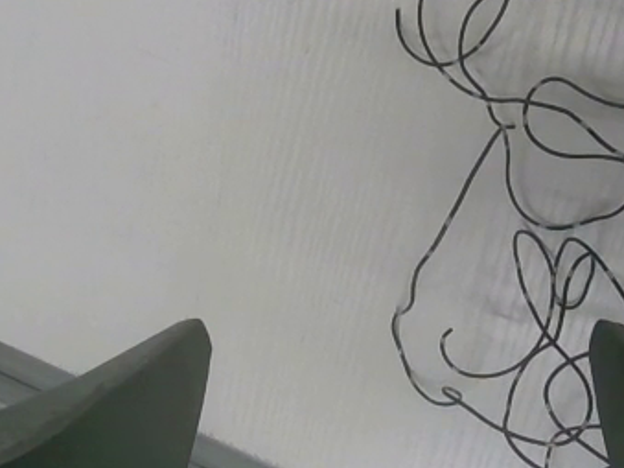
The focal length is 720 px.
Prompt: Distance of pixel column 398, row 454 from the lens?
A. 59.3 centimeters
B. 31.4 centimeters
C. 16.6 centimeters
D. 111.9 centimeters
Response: B.

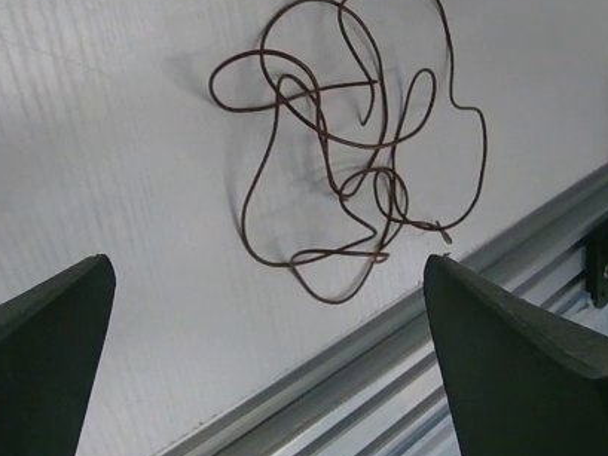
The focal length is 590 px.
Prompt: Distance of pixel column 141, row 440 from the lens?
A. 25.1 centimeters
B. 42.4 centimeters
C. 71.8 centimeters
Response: A.

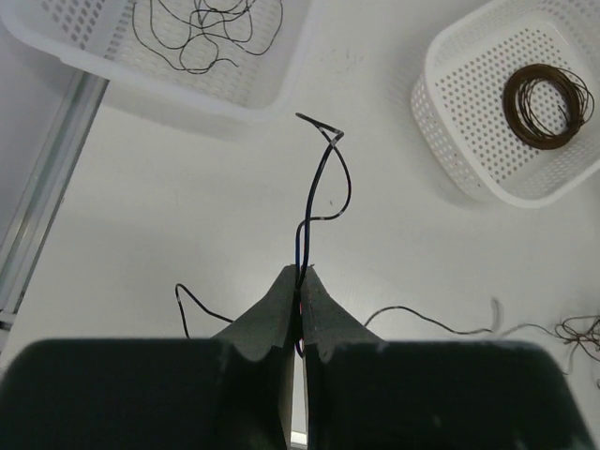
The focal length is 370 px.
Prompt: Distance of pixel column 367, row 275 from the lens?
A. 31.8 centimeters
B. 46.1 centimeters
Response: B.

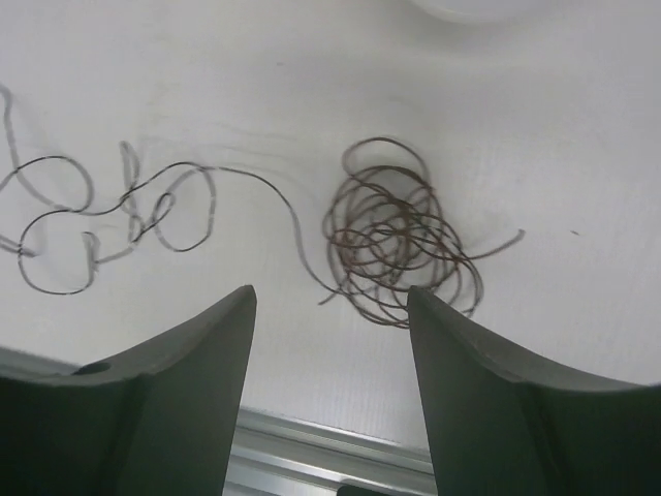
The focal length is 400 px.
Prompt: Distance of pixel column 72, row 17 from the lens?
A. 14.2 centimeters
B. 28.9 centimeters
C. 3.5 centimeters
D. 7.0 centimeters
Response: B.

